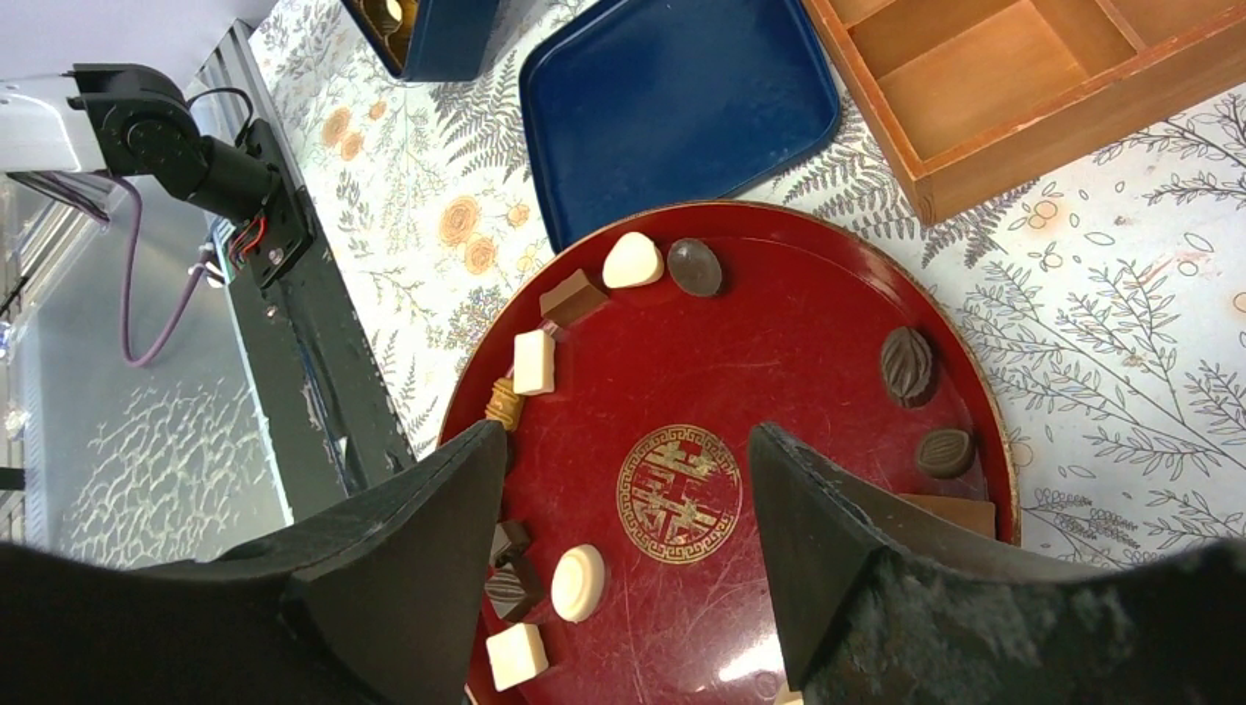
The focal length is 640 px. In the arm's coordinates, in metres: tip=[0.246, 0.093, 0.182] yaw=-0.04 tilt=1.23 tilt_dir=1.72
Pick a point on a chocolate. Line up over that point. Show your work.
Chocolate: pixel (905, 348)
Going straight down, the gripper lands at: (806, 497)
Error right in the picture ≈ 0.053 m
Error up in the picture ≈ 0.059 m
Picture right, in the arm's axes = (cos(yaw), sin(yaw)) = (cos(-0.04), sin(-0.04)) = (0.999, -0.040)
Picture up, in the arm's axes = (-sin(yaw), cos(yaw)) = (0.040, 0.999)
Move = error right × picture right + error up × picture up = 0.053 × (0.999, -0.040) + 0.059 × (0.040, 0.999) = (0.055, 0.057) m
Goal = tip + move = (0.246, 0.093) + (0.055, 0.057) = (0.301, 0.150) m
Distance to move = √(0.055² + 0.057²) = 0.079 m
Lined up before moving (within 0.02 m)? 0.079 ≥ 0.02, so no
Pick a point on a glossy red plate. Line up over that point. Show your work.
Glossy red plate: pixel (681, 367)
Going straight down, the gripper lands at: (806, 497)
Error right in the picture ≈ -0.061 m
Error up in the picture ≈ 0.071 m
Picture right, in the arm's axes = (cos(yaw), sin(yaw)) = (cos(-0.04), sin(-0.04)) = (0.999, -0.040)
Picture up, in the arm's axes = (-sin(yaw), cos(yaw)) = (0.040, 0.999)
Move = error right × picture right + error up × picture up = -0.061 × (0.999, -0.040) + 0.071 × (0.040, 0.999) = (-0.058, 0.073) m
Goal = tip + move = (0.246, 0.093) + (-0.058, 0.073) = (0.188, 0.166) m
Distance to move = √((-0.058)² + 0.073²) = 0.093 m
Lined up before moving (within 0.02 m)? 0.093 ≥ 0.02, so no
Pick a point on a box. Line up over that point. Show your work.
Box: pixel (1001, 84)
Going straight down, the gripper lands at: (806, 497)
Error right in the picture ≈ 0.109 m
Error up in the picture ≈ 0.184 m
Picture right, in the arm's axes = (cos(yaw), sin(yaw)) = (cos(-0.04), sin(-0.04)) = (0.999, -0.040)
Picture up, in the arm's axes = (-sin(yaw), cos(yaw)) = (0.040, 0.999)
Move = error right × picture right + error up × picture up = 0.109 × (0.999, -0.040) + 0.184 × (0.040, 0.999) = (0.116, 0.179) m
Goal = tip + move = (0.246, 0.093) + (0.116, 0.179) = (0.362, 0.272) m
Distance to move = √(0.116² + 0.179²) = 0.213 m
Lined up before moving (within 0.02 m)? 0.213 ≥ 0.02, so no
